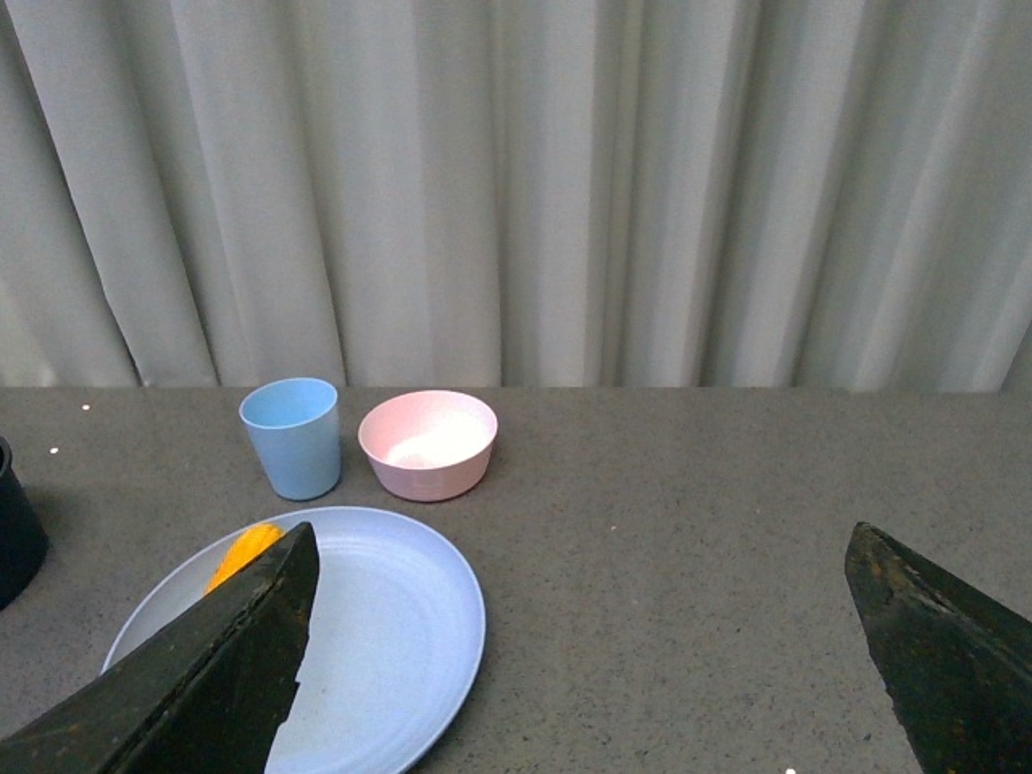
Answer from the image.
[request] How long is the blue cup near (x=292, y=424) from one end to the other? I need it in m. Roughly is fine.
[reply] 0.10m
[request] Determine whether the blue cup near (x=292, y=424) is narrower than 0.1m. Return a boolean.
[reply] true
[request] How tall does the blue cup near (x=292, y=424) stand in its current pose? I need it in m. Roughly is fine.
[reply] 0.08m
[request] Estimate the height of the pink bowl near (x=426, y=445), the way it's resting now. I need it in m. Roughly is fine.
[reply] 0.05m
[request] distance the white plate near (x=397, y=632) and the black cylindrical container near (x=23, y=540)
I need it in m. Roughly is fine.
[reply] 0.29m
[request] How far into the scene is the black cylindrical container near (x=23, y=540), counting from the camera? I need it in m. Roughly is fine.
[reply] 0.46m
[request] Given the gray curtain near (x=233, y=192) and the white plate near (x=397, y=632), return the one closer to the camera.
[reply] the white plate
